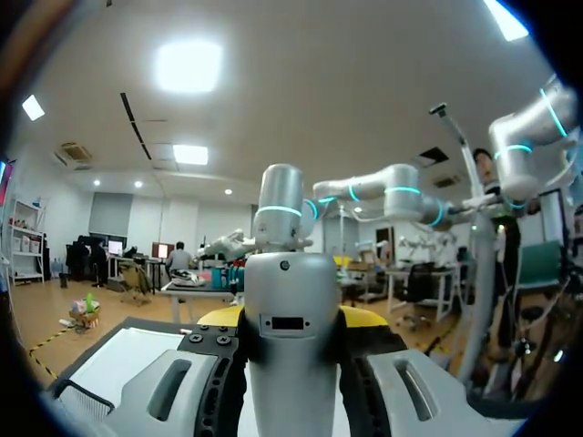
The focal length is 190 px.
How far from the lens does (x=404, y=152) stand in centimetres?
257.7

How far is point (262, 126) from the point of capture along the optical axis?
7.327ft

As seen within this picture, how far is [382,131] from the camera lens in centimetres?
217.7

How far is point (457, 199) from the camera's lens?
3.311 metres

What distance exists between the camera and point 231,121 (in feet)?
6.889

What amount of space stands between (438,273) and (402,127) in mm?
2045

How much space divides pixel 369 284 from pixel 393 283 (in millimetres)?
920

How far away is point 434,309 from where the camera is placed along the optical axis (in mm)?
2419

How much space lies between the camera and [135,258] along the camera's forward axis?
10.582 feet

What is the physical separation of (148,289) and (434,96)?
16.242 feet

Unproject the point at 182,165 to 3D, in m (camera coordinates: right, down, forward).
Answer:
(-2.143, -1.136, 3.056)

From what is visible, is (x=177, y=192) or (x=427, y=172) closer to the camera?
(x=427, y=172)

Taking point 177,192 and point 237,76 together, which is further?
point 177,192

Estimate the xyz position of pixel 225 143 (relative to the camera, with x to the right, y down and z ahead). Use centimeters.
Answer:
(-106.5, -123.4, 257.4)

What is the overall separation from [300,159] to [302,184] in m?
2.858

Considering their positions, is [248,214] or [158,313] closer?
[158,313]

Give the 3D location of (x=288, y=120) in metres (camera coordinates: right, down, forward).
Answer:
(-0.101, -1.300, 2.140)

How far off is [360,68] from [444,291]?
2933 mm

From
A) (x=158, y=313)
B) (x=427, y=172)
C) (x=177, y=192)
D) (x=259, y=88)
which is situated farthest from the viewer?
(x=177, y=192)

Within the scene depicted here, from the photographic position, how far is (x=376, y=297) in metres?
3.853

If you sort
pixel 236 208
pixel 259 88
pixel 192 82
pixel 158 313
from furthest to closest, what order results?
pixel 236 208
pixel 158 313
pixel 259 88
pixel 192 82

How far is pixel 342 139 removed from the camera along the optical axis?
98.03 inches

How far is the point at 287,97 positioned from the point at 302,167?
5.496 feet
